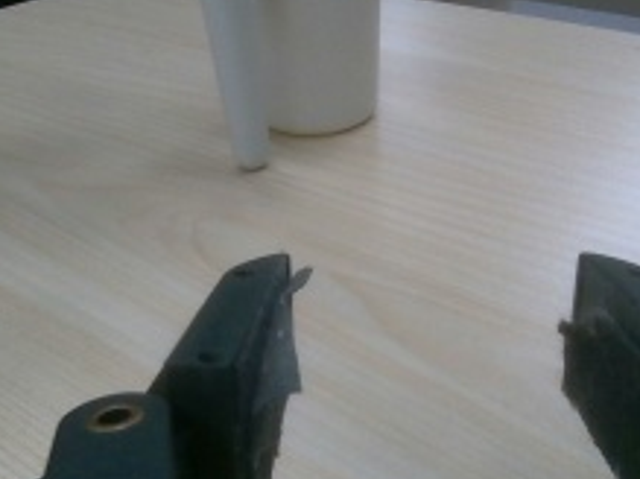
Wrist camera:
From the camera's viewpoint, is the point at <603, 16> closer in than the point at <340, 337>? no
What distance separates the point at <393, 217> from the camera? 26.3 centimetres
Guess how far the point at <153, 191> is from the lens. 29.3 centimetres
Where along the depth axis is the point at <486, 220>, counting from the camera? 25.7 centimetres
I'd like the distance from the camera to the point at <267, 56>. 30.5 centimetres
